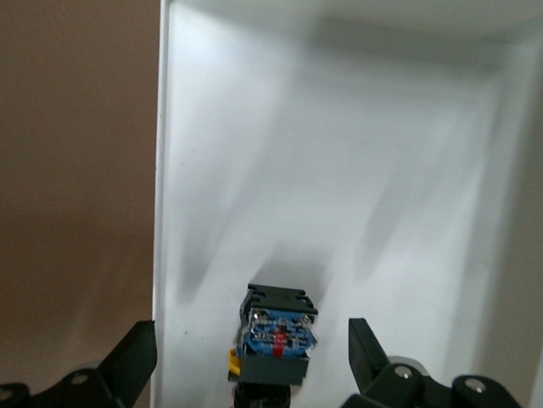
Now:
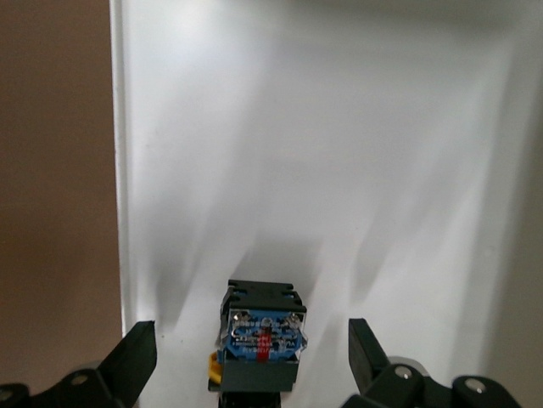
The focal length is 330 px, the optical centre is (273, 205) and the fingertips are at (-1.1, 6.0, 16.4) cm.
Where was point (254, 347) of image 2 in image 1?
[270, 343]
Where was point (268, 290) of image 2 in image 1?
[284, 294]
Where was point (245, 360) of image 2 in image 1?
[262, 355]
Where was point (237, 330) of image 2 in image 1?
[256, 327]
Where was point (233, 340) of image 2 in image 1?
[253, 336]
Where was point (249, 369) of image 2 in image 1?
[265, 363]
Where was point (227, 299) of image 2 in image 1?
[248, 300]
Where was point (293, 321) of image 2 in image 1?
[306, 322]
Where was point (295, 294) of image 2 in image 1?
[307, 299]
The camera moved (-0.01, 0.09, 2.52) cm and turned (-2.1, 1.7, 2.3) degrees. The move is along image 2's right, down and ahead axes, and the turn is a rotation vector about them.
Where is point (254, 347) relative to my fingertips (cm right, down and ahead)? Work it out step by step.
Same point in image 1: (270, 343)
Lens distortion: small
With the camera's turn undone = (270, 343) rotated by (2.1, -1.7, -2.3) degrees = (266, 329)
Parallax in y = 329 - 347 = -18 px
Pixels from centre = 329 - 205 = 124 px
Depth = (focal length * move down - pixels from centre * move ahead) / parallax = (330 * 0.09 - 124 * 2.52) / (-18) = (29.7 - 312.48) / (-18) = -282.78 / (-18) = 15.7 cm
Right of the camera = (x - centre x) * depth / focal length = (254 - 273) * 15.7 / 330 = -0.9 cm
Down from the camera = (y - centre y) * depth / focal length = (347 - 205) * 15.7 / 330 = 6.8 cm
From the fingertips = (right, down, depth) - fingertips = (-0.9, 6.8, 15.7) - (-1.1, 6.0, 16.4) = (0.2, 0.8, -0.7) cm
Between the fingers? yes
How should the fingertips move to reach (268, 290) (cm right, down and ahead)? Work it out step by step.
Same point in image 1: (284, 294)
Lens distortion: small
With the camera's turn undone = (284, 294) rotated by (2.1, -1.7, -2.3) degrees = (277, 281)
Parallax in x = 277 - 268 = 9 px, too small to triangulate
Depth by eye ≈ 17.2 cm
Right of the camera = (x - centre x) * depth / focal length = (268 - 273) * 17.2 / 330 = -0.3 cm
Down from the camera = (y - centre y) * depth / focal length = (290 - 205) * 17.2 / 330 = 4.4 cm
From the fingertips = (right, down, depth) - fingertips = (-0.3, 4.4, 17.2) - (-1.1, 6.0, 16.4) = (0.8, -1.6, 0.8) cm
Between the fingers? maybe
